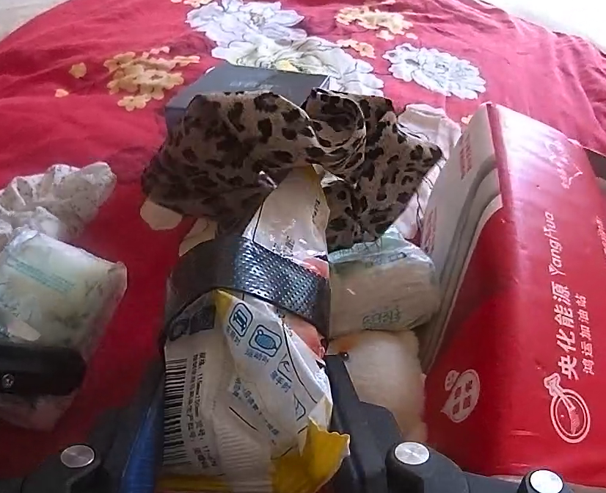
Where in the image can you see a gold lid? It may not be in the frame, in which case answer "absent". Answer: absent
Find the distance between the point at column 571, row 190 and the camera. Answer in a sentence. Answer: Its depth is about 6.8 inches.
What's the distance from my viewpoint to the red carton? Tell me briefly. It may not be in the frame, in which case answer "absent". Answer: 4.9 inches, roughly.
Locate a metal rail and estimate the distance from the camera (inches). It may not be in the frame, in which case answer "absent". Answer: absent
Who's closer to the camera, the yellow-and-white wipes packet at column 251, row 380 or the point at column 331, row 115? Tell me briefly. It may not be in the frame, in which case answer "absent". Answer: The yellow-and-white wipes packet at column 251, row 380.
